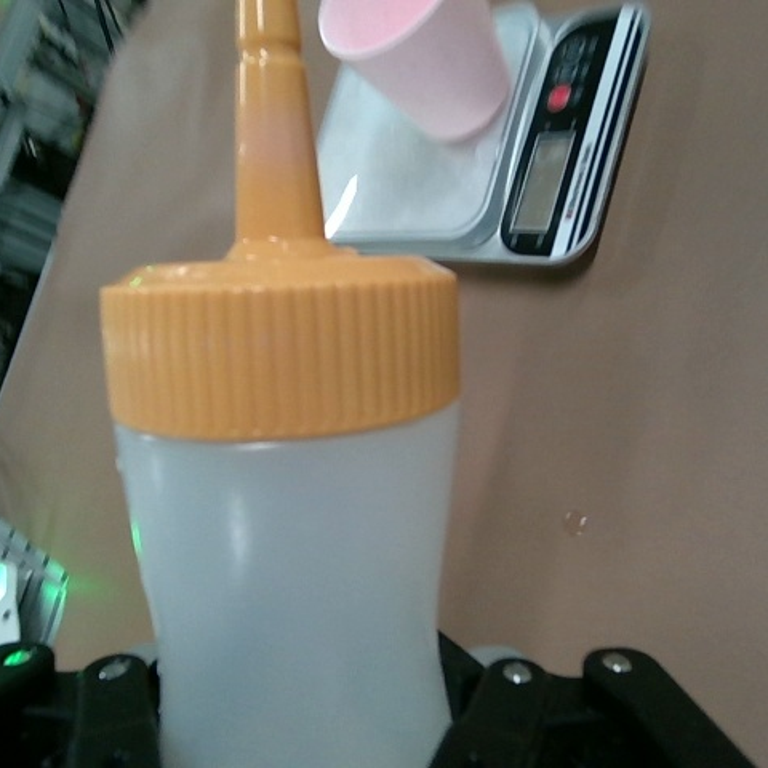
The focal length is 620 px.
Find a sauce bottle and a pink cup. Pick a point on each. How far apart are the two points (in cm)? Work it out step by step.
Sauce bottle: at (287, 560), depth ≈ 8.4 cm
Pink cup: at (416, 63), depth ≈ 29.1 cm
Difference across the image ≈ 17.9 cm
Depth difference = 29.1 - 8.4 = 20.7 cm
Straight-line distance = √(difference across the image² + depth difference²) = √(17.9² + 20.7²) = 27.4 cm
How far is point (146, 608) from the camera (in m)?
0.45
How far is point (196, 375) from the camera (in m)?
0.08
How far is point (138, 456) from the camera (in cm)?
8.5
